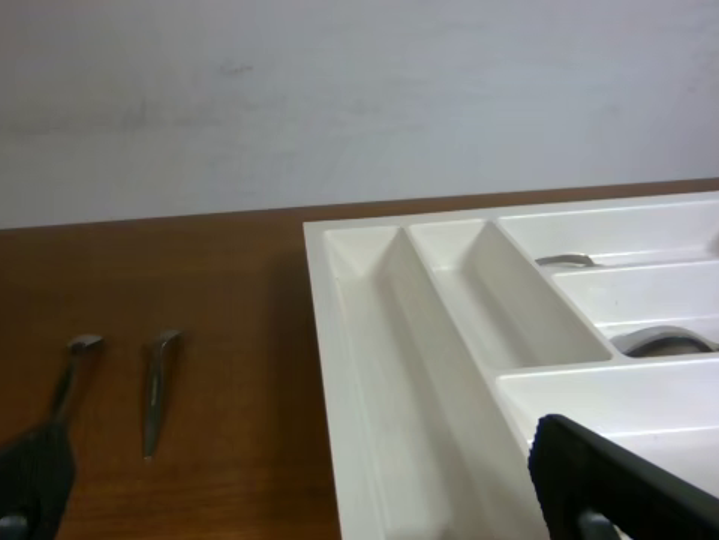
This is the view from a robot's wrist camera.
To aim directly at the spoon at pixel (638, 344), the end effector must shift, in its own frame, down.
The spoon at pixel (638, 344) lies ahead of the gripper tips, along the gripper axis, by 23cm.
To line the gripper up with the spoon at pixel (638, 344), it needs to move 25cm to the right.
